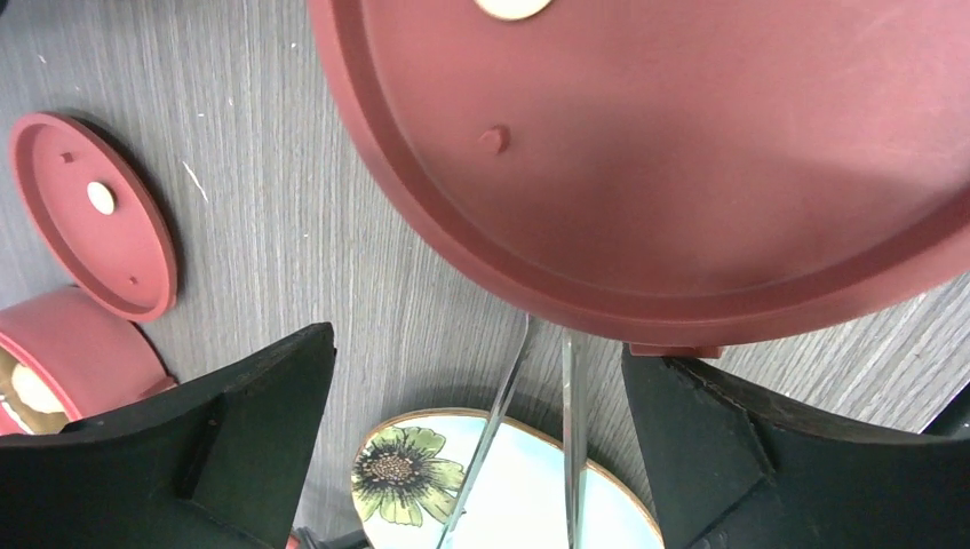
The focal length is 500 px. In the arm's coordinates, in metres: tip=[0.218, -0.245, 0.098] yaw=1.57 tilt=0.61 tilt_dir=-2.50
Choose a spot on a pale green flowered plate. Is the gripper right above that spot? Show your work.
Pale green flowered plate: at (419, 448)
Going straight down, the gripper lands at: (552, 251)
Offset right in the picture ≈ -0.073 m
Offset up in the picture ≈ -0.133 m
Picture right, in the arm's axes = (cos(yaw), sin(yaw)) = (cos(1.57), sin(1.57)) = (0.001, 1.000)
Picture up, in the arm's axes = (-sin(yaw), cos(yaw)) = (-1.000, 0.001)
Move = offset right * picture right + offset up * picture up = -0.073 * (0.001, 1.000) + (-0.133) * (-1.000, 0.001) = (0.133, -0.073) m
Goal = tip + move = (0.218, -0.245) + (0.133, -0.073) = (0.351, -0.318) m
Distance to move = sqrt(0.133^2 + (-0.073)^2) = 0.152 m
Lined up (within 0.02 m)? 0.152 >= 0.02, so no
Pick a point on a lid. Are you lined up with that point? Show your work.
Lid: at (92, 211)
Going straight down, the gripper lands at: (552, 251)
Offset right in the picture ≈ -0.318 m
Offset up in the picture ≈ -0.011 m, ignoring height (the point only appears above the landing spot because of the viewpoint)
Picture right, in the arm's axes = (cos(yaw), sin(yaw)) = (cos(1.57), sin(1.57)) = (0.001, 1.000)
Picture up, in the arm's axes = (-sin(yaw), cos(yaw)) = (-1.000, 0.001)
Move = offset right * picture right + offset up * picture up = -0.318 * (0.001, 1.000) + (-0.011) * (-1.000, 0.001) = (0.011, -0.318) m
Goal = tip + move = (0.218, -0.245) + (0.011, -0.318) = (0.229, -0.563) m
Distance to move = sqrt(0.011^2 + (-0.318)^2) = 0.318 m
Lined up (within 0.02 m)? 0.318 >= 0.02, so no
